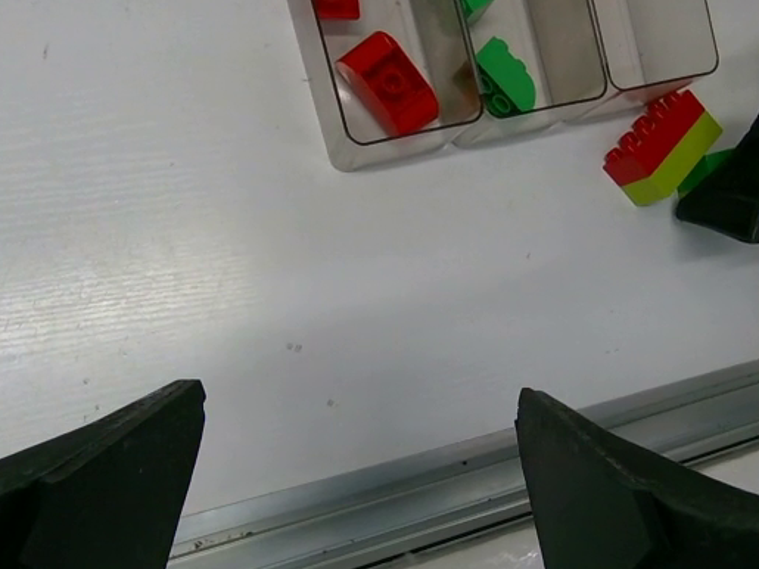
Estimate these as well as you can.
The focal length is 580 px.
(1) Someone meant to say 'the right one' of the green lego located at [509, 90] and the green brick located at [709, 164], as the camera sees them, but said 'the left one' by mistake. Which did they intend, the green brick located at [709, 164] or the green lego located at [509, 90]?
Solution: the green brick
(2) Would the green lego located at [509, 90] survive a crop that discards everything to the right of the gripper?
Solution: no
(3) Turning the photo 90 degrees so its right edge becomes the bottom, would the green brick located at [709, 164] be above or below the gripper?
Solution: below
